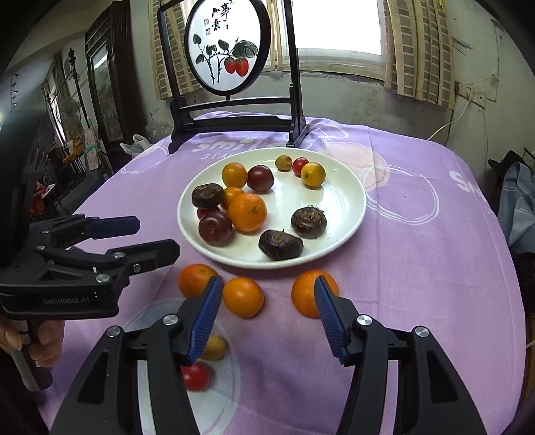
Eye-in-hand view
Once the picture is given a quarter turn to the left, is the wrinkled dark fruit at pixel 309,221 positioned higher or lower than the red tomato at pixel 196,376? higher
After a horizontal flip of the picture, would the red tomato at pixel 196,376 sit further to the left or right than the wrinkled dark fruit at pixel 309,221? right
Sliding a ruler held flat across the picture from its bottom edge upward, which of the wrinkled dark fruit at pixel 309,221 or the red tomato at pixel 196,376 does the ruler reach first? the red tomato
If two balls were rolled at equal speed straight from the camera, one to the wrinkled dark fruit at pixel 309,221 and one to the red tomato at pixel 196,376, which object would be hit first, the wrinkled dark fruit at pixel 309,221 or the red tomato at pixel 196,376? the red tomato
